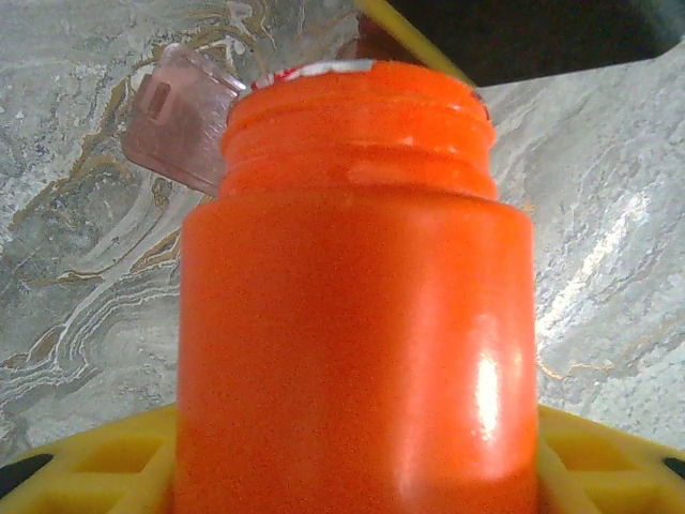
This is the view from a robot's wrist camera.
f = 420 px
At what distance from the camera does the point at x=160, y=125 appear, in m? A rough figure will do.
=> 0.14
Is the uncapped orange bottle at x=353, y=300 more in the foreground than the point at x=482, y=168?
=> yes
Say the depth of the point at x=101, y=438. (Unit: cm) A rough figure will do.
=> 7
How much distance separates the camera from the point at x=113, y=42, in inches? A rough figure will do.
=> 5
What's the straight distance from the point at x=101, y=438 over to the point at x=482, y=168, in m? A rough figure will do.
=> 0.07
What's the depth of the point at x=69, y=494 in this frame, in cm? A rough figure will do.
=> 5
